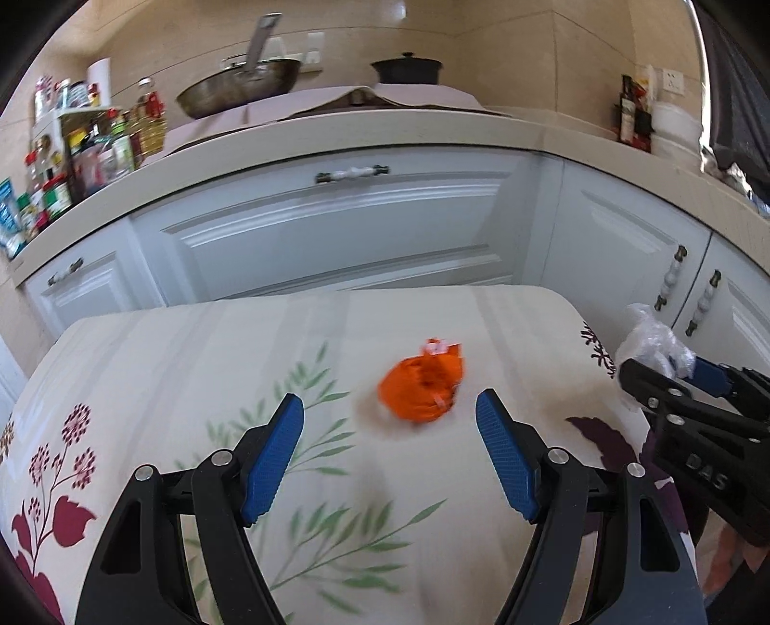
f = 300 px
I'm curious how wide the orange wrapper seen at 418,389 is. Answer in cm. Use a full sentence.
The orange wrapper seen at 418,389 measures 5.2 centimetres across.
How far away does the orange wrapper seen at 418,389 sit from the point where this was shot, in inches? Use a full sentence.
Relative to the camera, the orange wrapper seen at 418,389 sits at a depth of 6.2 inches.
